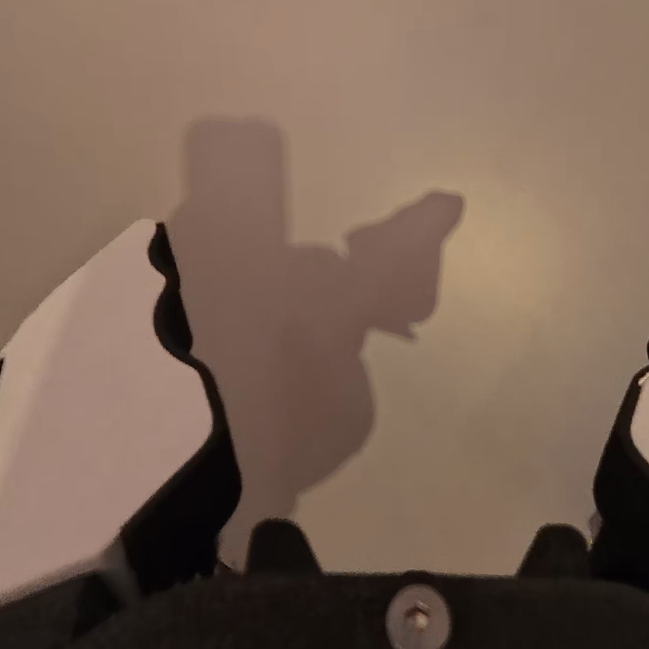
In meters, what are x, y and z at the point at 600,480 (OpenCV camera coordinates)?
(0.040, 0.022, 0.074)

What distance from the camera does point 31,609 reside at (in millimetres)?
64

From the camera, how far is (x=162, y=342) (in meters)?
0.092

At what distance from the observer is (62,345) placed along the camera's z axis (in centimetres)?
9.4

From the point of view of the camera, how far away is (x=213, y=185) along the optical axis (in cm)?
29.4

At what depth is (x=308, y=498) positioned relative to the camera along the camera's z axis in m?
0.328

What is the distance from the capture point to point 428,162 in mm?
280

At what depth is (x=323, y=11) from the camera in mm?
268

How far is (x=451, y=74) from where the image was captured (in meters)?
0.268

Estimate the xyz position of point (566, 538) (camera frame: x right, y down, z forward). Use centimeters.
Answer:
(2.7, 2.3, 5.9)

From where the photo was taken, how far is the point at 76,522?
0.070 m
